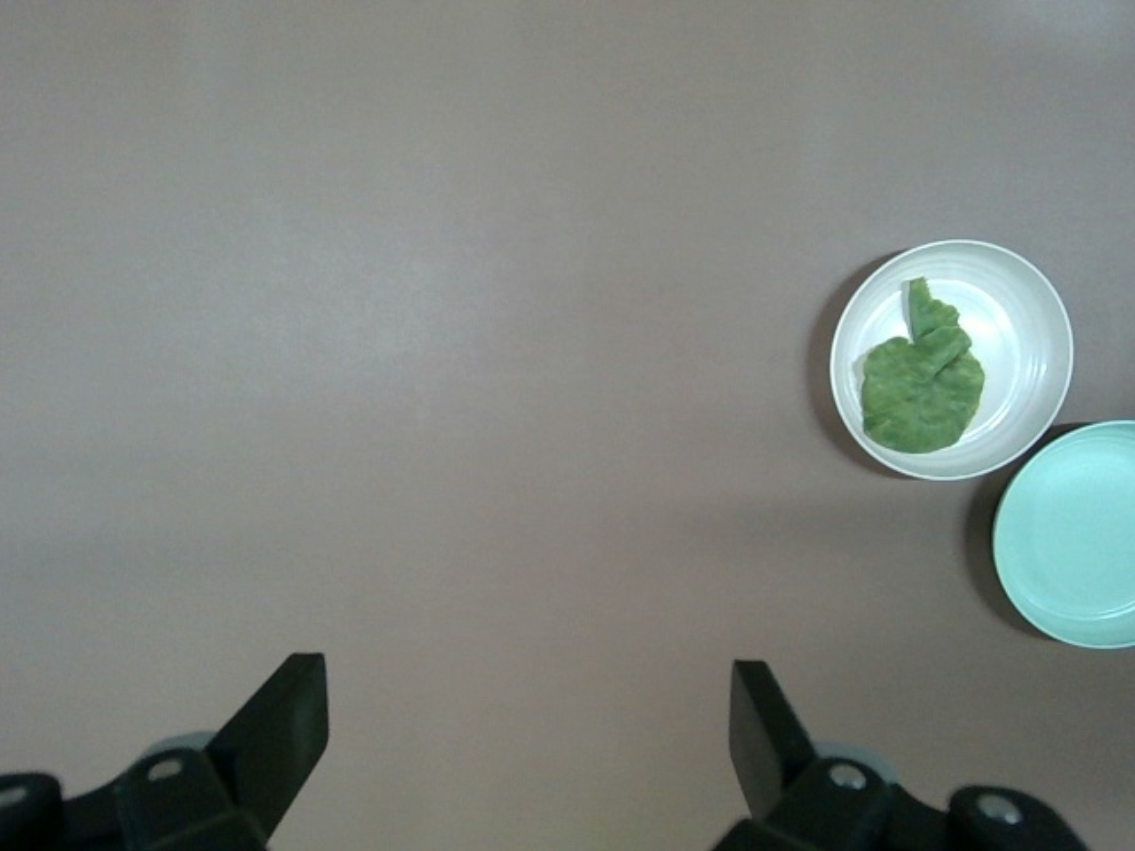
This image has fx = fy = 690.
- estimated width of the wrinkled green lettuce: 99 mm.
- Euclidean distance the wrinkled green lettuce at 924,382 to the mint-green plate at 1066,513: 176 mm.
